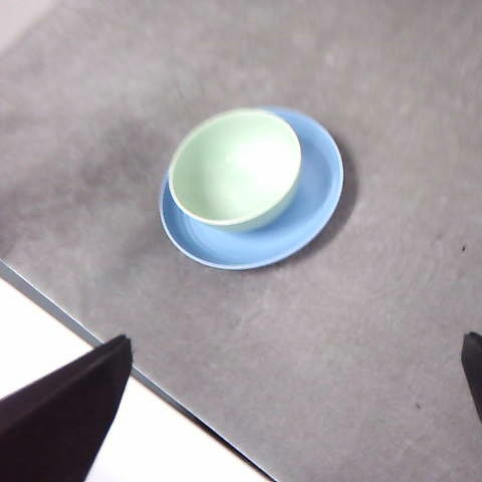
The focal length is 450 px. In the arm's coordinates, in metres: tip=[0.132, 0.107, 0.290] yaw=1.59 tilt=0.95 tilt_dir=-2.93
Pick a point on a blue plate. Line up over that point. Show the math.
Blue plate: pixel (315, 192)
Going straight down, the gripper lands at: (383, 462)
Gap right in the picture ≈ -0.044 m
Gap up in the picture ≈ 0.250 m
Picture right, in the arm's axes = (cos(yaw), sin(yaw)) = (cos(1.59), sin(1.59)) = (-0.019, 1.000)
Picture up, in the arm's axes = (-sin(yaw), cos(yaw)) = (-1.000, -0.019)
Move = gap right × picture right + gap up × picture up = -0.044 × (-0.019, 1.000) + 0.250 × (-1.000, -0.019) = (-0.249, -0.049) m
Goal = tip + move = (0.132, 0.107) + (-0.249, -0.049) = (-0.117, 0.058) m
Distance to move = √((-0.249)² + (-0.049)²) = 0.254 m
Lined up already (within 0.02 m)? 0.254 ≥ 0.02, so no
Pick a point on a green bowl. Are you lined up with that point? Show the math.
Green bowl: pixel (235, 166)
Going straight down, the gripper lands at: (383, 462)
Gap right in the picture ≈ -0.130 m
Gap up in the picture ≈ 0.290 m
Picture right, in the arm's axes = (cos(yaw), sin(yaw)) = (cos(1.59), sin(1.59)) = (-0.019, 1.000)
Picture up, in the arm's axes = (-sin(yaw), cos(yaw)) = (-1.000, -0.019)
Move = gap right × picture right + gap up × picture up = -0.130 × (-0.019, 1.000) + 0.290 × (-1.000, -0.019) = (-0.288, -0.136) m
Goal = tip + move = (0.132, 0.107) + (-0.288, -0.136) = (-0.156, -0.029) m
Distance to move = √((-0.288)² + (-0.136)²) = 0.318 m
Lined up (within 0.02 m)? 0.318 ≥ 0.02, so no
